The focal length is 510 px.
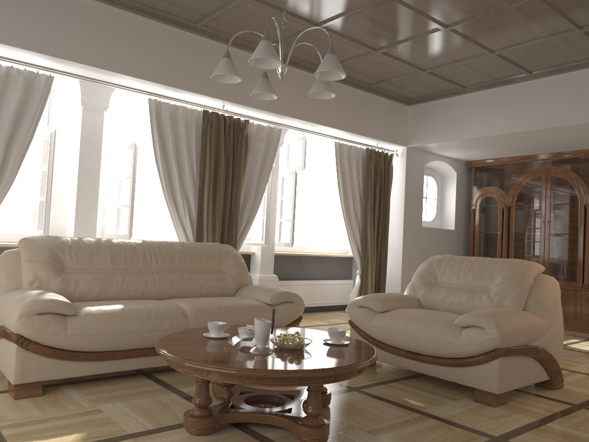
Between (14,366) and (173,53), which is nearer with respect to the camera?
(14,366)

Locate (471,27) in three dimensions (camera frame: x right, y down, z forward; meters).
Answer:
(1.56, -1.70, 4.48)

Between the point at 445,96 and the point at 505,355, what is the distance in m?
4.10

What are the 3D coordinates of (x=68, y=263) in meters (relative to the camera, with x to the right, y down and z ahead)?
(-1.57, 0.30, 3.55)

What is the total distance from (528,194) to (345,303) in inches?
116

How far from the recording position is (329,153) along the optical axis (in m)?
7.35

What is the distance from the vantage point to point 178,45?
15.5 ft

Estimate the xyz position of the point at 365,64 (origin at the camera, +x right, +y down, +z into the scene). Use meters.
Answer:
(0.77, -1.69, 5.54)

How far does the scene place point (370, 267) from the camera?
6.45 meters

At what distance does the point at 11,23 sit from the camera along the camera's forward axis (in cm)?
384

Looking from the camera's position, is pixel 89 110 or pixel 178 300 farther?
pixel 89 110

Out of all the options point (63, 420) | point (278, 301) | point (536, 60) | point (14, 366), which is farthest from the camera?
point (536, 60)

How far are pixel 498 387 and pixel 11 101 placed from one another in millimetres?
4064

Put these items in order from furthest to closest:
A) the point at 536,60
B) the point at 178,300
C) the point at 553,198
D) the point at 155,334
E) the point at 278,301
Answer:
the point at 553,198 > the point at 536,60 > the point at 278,301 > the point at 178,300 > the point at 155,334

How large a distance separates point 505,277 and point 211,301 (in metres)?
2.14

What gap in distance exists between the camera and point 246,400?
2.77m

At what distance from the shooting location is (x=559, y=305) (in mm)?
3744

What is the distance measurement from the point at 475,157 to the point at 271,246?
3407mm

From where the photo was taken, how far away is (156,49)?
458cm

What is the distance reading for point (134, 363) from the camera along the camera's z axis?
10.6ft

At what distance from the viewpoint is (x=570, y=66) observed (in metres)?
5.23

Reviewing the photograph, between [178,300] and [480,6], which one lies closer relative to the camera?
[178,300]

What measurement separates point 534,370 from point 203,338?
2.20 meters
